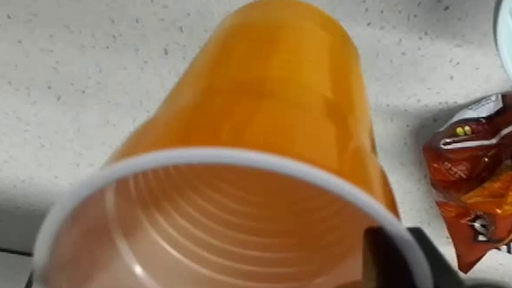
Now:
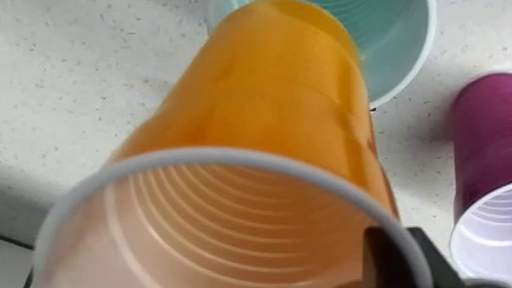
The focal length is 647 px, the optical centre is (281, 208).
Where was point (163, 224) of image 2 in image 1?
moved
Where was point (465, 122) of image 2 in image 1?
out of view
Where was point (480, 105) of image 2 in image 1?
out of view
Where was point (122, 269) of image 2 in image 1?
moved
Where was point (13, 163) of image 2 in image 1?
hidden
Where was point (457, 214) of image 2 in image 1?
out of view
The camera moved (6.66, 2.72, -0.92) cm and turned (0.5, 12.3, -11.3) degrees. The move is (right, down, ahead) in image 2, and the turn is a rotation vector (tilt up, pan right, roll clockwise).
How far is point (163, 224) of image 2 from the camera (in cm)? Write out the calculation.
In image 1: it moved, so can't triangulate
Depth ≈ 18.9 cm
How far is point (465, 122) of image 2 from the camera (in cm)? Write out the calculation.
In image 1: out of view, so can't triangulate
Depth ≈ 39.7 cm
